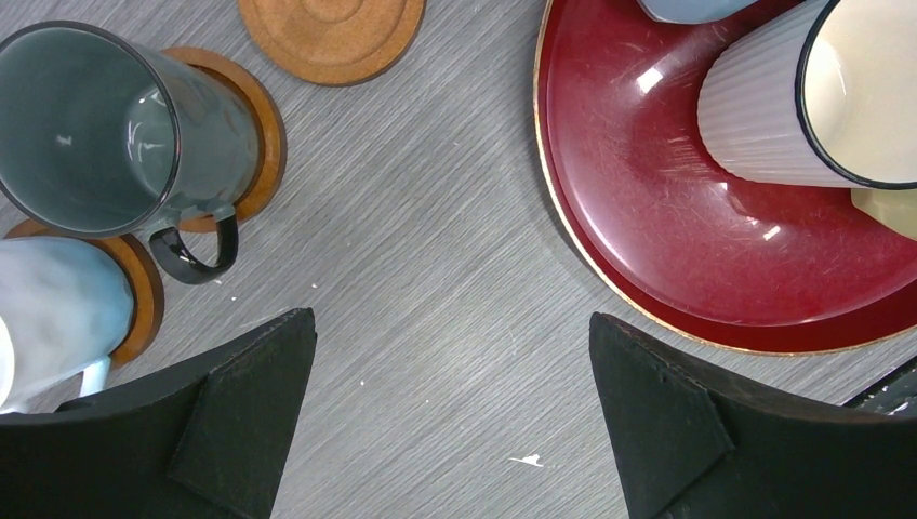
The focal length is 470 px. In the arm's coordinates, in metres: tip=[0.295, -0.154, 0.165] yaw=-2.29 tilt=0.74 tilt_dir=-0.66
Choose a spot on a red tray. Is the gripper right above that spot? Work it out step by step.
Red tray: pixel (756, 264)
Where the gripper would land: (466, 258)
Error right in the picture ≈ 0.180 m
Error up in the picture ≈ -0.002 m
Picture right, in the arm's axes = (cos(yaw), sin(yaw)) = (cos(-2.29), sin(-2.29)) = (-0.659, -0.752)
Picture up, in the arm's axes = (-sin(yaw), cos(yaw)) = (0.752, -0.659)
Move = error right × picture right + error up × picture up = 0.180 × (-0.659, -0.752) + (-0.002) × (0.752, -0.659) = (-0.120, -0.134) m
New position = tip + move = (0.295, -0.154) + (-0.120, -0.134) = (0.175, -0.288) m
Length of the move = √((-0.120)² + (-0.134)²) = 0.180 m
Lined up (within 0.02 m)? 0.180 ≥ 0.02, so no
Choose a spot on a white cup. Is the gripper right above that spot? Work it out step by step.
White cup: pixel (772, 145)
Where the gripper would land: (466, 258)
Error right in the picture ≈ 0.139 m
Error up in the picture ≈ 0.062 m
Picture right, in the arm's axes = (cos(yaw), sin(yaw)) = (cos(-2.29), sin(-2.29)) = (-0.659, -0.752)
Picture up, in the arm's axes = (-sin(yaw), cos(yaw)) = (0.752, -0.659)
Move = error right × picture right + error up × picture up = 0.139 × (-0.659, -0.752) + 0.062 × (0.752, -0.659) = (-0.045, -0.145) m
New position = tip + move = (0.295, -0.154) + (-0.045, -0.145) = (0.250, -0.299) m
Length of the move = √((-0.045)² + (-0.145)²) = 0.152 m
Lined up (within 0.02 m)? 0.152 ≥ 0.02, so no
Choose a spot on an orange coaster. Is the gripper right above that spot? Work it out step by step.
Orange coaster: pixel (335, 40)
Where the gripper would land: (466, 258)
Error right in the picture ≈ -0.075 m
Error up in the picture ≈ 0.128 m
Picture right, in the arm's axes = (cos(yaw), sin(yaw)) = (cos(-2.29), sin(-2.29)) = (-0.659, -0.752)
Picture up, in the arm's axes = (-sin(yaw), cos(yaw)) = (0.752, -0.659)
Move = error right × picture right + error up × picture up = -0.075 × (-0.659, -0.752) + 0.128 × (0.752, -0.659) = (0.146, -0.028) m
New position = tip + move = (0.295, -0.154) + (0.146, -0.028) = (0.441, -0.182) m
Length of the move = √(0.146² + (-0.028)²) = 0.149 m
Lined up (within 0.02 m)? 0.149 ≥ 0.02, so no
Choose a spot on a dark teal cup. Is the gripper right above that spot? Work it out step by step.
Dark teal cup: pixel (129, 134)
Where the gripper would land: (466, 258)
Error right in the picture ≈ -0.199 m
Error up in the picture ≈ 0.076 m
Picture right, in the arm's axes = (cos(yaw), sin(yaw)) = (cos(-2.29), sin(-2.29)) = (-0.659, -0.752)
Picture up, in the arm's axes = (-sin(yaw), cos(yaw)) = (0.752, -0.659)
Move = error right × picture right + error up × picture up = -0.199 × (-0.659, -0.752) + 0.076 × (0.752, -0.659) = (0.188, 0.100) m
New position = tip + move = (0.295, -0.154) + (0.188, 0.100) = (0.483, -0.054) m
Length of the move = √(0.188² + 0.100²) = 0.213 m
Lined up (within 0.02 m)? 0.213 ≥ 0.02, so no
